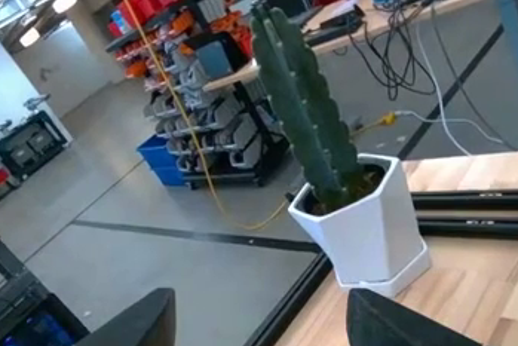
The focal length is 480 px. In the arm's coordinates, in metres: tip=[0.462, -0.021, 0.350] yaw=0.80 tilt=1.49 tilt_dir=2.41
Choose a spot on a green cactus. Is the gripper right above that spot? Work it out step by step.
Green cactus: pixel (303, 91)
Spot straight below the gripper: below the picture
Offset right in the picture: about 0.060 m
Offset up in the picture: about 0.438 m
Picture right, in the arm's axes = (cos(yaw), sin(yaw)) = (cos(0.80), sin(0.80)) = (0.697, 0.717)
Picture up, in the arm's axes = (-sin(yaw), cos(yaw)) = (-0.717, 0.697)
Move = offset right * picture right + offset up * picture up = 0.060 * (0.697, 0.717) + 0.438 * (-0.717, 0.697) = (-0.272, 0.348) m
Goal = tip + move = (0.462, -0.021) + (-0.272, 0.348) = (0.190, 0.327) m
Length of the move = sqrt((-0.272)^2 + 0.348^2) = 0.442 m
Lined up (within 0.02 m)? 0.442 >= 0.02, so no
